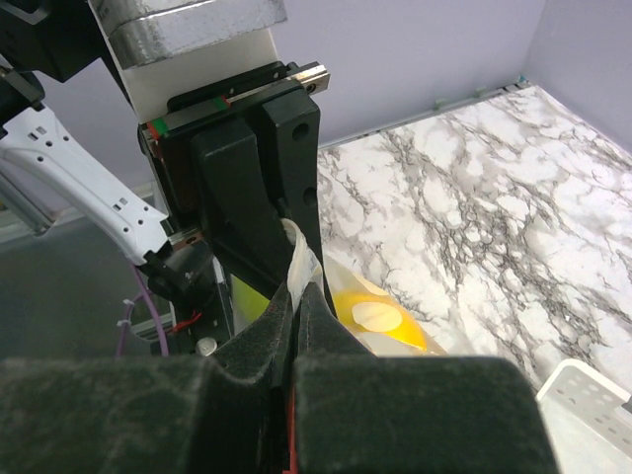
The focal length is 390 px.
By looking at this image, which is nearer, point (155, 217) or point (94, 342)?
point (155, 217)

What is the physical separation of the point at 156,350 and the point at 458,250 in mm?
474

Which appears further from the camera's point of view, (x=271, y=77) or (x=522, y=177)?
(x=522, y=177)

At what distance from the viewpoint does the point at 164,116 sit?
0.136 meters

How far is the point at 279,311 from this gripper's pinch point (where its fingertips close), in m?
0.041

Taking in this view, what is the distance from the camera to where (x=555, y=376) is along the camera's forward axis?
0.404 metres

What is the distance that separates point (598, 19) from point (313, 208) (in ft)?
2.588

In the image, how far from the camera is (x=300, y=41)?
64.5 centimetres

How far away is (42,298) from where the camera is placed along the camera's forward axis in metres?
0.621

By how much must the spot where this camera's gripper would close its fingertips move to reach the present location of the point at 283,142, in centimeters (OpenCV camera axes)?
(-0.8, -5.7, 0.1)

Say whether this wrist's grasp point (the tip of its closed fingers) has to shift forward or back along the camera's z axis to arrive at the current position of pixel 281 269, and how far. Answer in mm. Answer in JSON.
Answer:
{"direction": "forward", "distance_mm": 29}

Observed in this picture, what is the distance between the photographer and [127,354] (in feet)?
1.806

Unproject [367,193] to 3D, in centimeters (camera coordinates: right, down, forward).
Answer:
(8.7, -8.3, 68.9)

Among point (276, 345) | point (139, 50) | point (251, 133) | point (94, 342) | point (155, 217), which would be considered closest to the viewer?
point (276, 345)

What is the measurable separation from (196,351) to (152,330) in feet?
0.269

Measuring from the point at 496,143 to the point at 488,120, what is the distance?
0.226 ft

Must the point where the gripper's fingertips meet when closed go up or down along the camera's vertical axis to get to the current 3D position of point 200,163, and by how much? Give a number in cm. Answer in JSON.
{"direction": "up", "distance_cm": 4.6}

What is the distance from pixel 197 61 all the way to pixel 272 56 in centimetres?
3.0

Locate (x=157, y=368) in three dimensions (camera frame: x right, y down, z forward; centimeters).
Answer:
(-1.4, 1.1, 3.3)

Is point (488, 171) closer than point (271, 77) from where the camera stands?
No

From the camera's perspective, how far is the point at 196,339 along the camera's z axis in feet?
1.797

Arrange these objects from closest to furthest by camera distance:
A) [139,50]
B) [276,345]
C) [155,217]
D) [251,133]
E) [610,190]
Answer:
[276,345] → [139,50] → [251,133] → [155,217] → [610,190]

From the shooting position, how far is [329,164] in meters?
0.742

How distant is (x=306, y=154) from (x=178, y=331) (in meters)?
0.472

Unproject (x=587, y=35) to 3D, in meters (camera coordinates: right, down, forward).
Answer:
(0.490, -0.375, 0.699)

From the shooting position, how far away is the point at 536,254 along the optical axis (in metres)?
0.586

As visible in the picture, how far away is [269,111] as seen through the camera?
0.145 m
